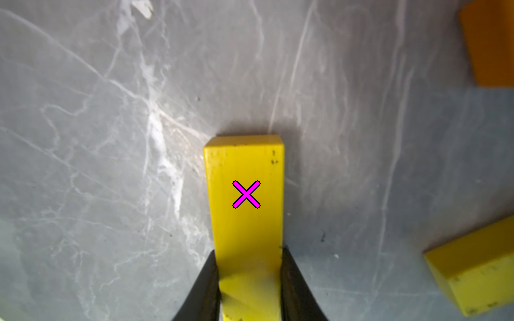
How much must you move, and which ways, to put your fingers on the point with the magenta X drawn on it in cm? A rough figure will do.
left by 0 cm, up by 4 cm, back by 1 cm
